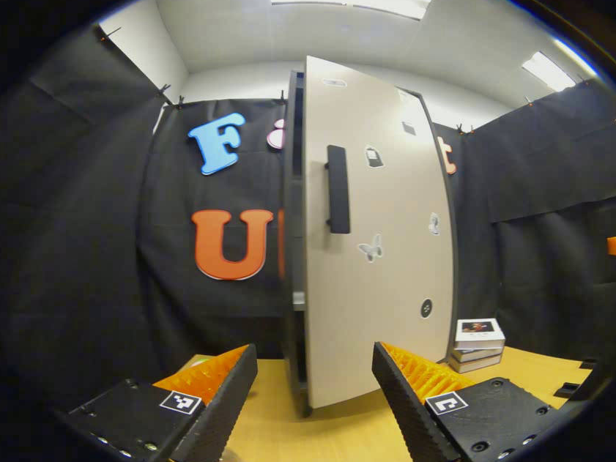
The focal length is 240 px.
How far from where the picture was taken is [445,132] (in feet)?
3.454

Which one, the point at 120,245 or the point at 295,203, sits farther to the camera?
the point at 120,245

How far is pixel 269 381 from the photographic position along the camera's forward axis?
573 mm

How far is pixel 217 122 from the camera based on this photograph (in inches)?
37.16

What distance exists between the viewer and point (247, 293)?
2.642 ft

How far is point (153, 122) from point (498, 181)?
173.7 cm

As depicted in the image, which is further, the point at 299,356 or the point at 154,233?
the point at 154,233

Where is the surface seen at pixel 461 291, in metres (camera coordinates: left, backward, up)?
(-0.803, -0.997, -0.349)

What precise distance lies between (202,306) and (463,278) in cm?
123.2

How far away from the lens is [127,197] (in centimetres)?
70.1

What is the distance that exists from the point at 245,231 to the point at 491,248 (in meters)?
1.189

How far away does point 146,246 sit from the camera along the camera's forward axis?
77.3 cm

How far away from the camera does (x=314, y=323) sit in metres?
0.313

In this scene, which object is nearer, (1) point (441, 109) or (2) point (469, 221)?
(2) point (469, 221)

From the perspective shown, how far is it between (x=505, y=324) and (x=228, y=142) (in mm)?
1751

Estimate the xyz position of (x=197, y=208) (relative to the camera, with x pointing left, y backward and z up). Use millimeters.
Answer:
(441, -857, 106)

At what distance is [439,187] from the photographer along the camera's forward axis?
48.0 cm

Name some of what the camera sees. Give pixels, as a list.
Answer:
- cabinet door (379,272)
- dark vertical handle (338,188)
